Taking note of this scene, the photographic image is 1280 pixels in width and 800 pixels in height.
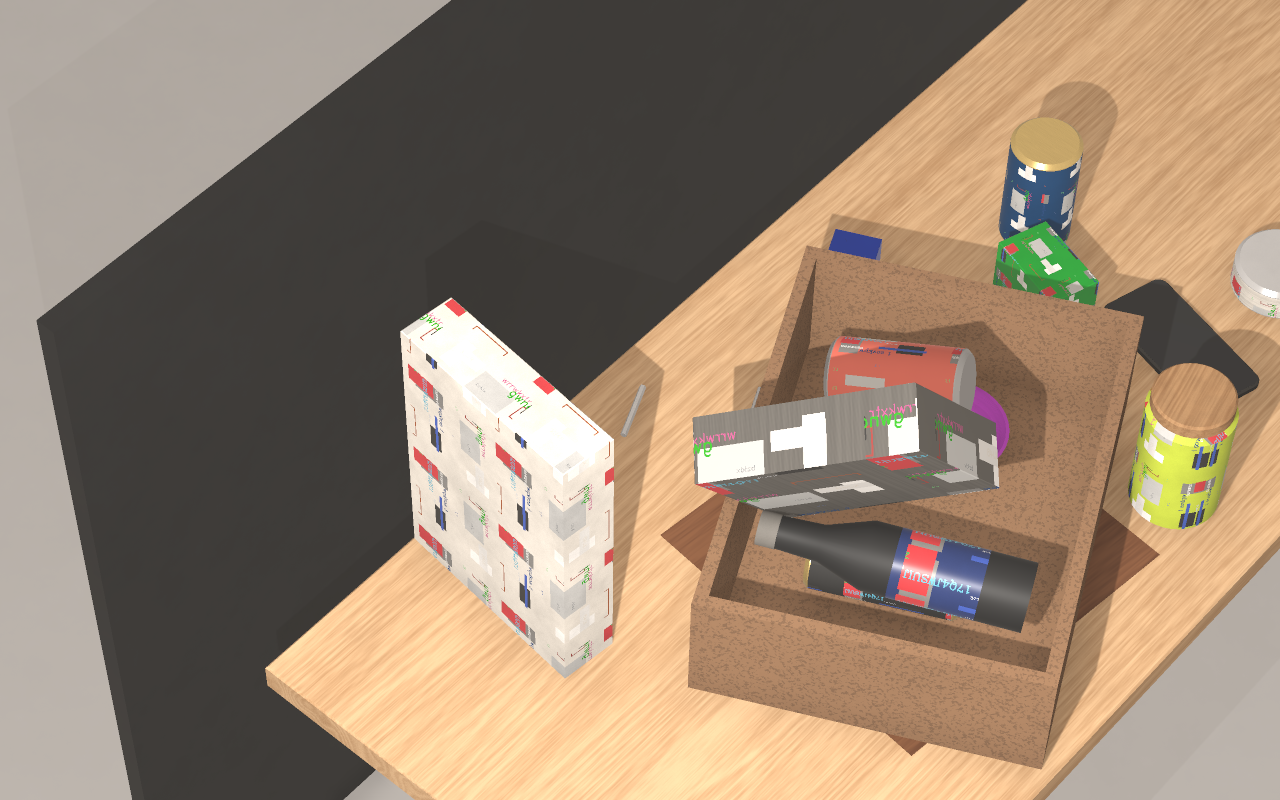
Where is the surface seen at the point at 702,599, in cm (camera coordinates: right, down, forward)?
(5.0, 16.1, 271.0)

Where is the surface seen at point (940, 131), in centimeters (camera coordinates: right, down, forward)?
(28.6, -25.6, 320.2)

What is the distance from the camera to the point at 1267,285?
303.9cm

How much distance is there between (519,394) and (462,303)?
21.22 inches

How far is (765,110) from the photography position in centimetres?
345.1

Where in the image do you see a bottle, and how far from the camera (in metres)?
[911, 566], 2.749 metres

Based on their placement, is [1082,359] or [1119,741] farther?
[1119,741]

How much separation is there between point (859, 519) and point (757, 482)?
236 mm

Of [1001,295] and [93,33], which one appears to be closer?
[1001,295]

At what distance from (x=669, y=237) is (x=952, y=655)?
0.870 m

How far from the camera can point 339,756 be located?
3.482 meters

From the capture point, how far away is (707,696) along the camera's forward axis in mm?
2795

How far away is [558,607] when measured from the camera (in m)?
2.733

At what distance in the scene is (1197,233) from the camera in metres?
3.124

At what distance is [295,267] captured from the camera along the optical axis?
9.486 feet

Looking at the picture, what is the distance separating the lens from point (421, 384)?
2.701 m

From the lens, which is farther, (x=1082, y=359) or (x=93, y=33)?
(x=93, y=33)

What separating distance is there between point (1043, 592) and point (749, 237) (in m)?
0.832
